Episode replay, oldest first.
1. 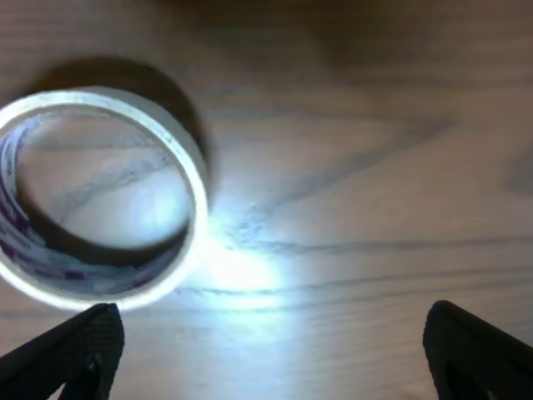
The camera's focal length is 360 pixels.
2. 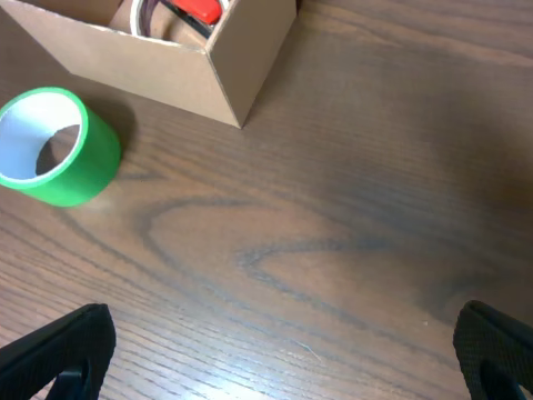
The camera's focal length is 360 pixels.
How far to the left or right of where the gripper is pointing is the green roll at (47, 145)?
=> 0.221 metres to the left
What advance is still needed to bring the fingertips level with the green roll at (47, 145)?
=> 0.250 metres
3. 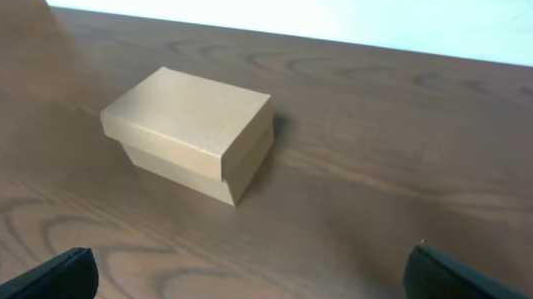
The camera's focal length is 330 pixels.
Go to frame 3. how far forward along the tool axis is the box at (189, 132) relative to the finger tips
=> 0.304 metres
